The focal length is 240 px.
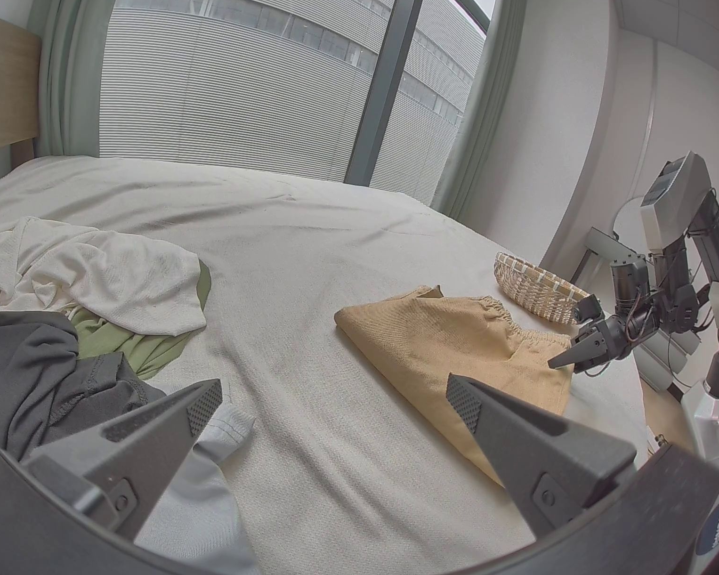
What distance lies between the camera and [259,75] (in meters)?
0.801

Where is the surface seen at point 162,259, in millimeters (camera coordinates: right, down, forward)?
(-219, -26, 218)

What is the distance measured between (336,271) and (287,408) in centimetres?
24.3

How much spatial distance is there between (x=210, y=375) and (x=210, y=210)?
1.217 feet

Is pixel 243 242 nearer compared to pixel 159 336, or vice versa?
pixel 159 336

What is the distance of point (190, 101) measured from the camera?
0.693 meters

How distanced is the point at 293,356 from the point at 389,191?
1.423 meters

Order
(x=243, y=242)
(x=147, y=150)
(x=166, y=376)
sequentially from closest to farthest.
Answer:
(x=166, y=376), (x=243, y=242), (x=147, y=150)

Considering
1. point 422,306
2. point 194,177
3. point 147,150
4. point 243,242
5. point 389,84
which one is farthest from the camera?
point 389,84

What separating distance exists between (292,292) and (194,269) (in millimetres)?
125

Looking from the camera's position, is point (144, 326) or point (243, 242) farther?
point (243, 242)

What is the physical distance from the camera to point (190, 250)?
29.7cm

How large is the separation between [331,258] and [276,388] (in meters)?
0.263

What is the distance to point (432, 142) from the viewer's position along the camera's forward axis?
1.516m

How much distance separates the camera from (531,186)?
1581 mm

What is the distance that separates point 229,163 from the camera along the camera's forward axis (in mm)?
949

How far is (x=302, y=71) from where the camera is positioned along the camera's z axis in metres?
0.900

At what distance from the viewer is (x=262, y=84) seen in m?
0.836

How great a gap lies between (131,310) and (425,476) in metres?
0.288

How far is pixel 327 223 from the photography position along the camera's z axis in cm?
55.8

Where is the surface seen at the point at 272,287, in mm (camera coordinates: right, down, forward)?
(-112, 1, 305)

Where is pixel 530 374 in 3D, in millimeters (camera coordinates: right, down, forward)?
(199, 103, 251)

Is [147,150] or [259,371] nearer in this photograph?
[259,371]
